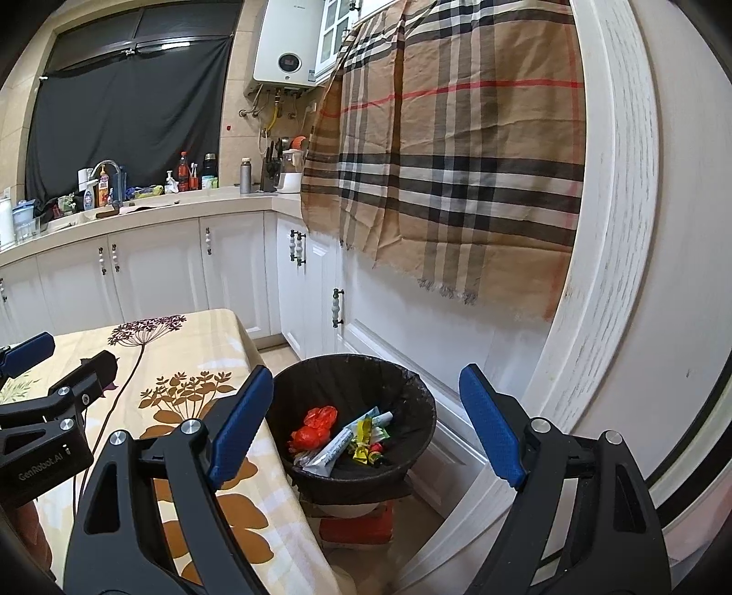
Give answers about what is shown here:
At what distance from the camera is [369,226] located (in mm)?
533

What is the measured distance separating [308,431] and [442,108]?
1.814 ft

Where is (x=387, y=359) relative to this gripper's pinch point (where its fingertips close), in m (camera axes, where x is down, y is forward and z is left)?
(0.121, 0.549, -0.048)

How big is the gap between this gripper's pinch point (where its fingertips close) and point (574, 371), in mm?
115

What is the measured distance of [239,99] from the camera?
4.278 ft

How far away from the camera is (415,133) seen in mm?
396

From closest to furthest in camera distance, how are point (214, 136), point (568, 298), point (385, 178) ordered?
point (568, 298) → point (385, 178) → point (214, 136)

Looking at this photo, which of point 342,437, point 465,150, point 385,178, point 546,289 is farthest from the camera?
point 385,178

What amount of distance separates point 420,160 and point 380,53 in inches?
10.75

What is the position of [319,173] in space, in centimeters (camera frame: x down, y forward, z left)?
(-29.9, 64.3, 11.9)

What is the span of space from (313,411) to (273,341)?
107.3 centimetres

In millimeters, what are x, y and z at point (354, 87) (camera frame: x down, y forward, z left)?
(-461, 504, 28)

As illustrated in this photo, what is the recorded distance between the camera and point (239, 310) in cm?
128.2

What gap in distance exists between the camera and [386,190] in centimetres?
47.3

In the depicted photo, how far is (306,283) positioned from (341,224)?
0.442m

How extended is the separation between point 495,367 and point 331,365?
298 mm

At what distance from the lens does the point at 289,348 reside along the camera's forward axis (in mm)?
1467

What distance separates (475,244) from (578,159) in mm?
191

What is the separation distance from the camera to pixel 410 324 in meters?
0.589

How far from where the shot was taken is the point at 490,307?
0.418 m

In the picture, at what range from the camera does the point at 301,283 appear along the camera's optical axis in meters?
1.061

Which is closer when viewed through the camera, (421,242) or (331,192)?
(421,242)

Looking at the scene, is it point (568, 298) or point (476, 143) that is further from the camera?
point (476, 143)

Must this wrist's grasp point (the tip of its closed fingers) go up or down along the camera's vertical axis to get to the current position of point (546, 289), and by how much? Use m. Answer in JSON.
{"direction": "up", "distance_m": 0.044}

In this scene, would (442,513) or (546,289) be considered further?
(442,513)

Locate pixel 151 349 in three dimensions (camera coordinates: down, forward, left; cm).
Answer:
(9.0, 36.1, 35.9)

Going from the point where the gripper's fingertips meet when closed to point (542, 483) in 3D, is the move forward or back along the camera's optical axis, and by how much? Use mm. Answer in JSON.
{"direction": "back", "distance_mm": 80}
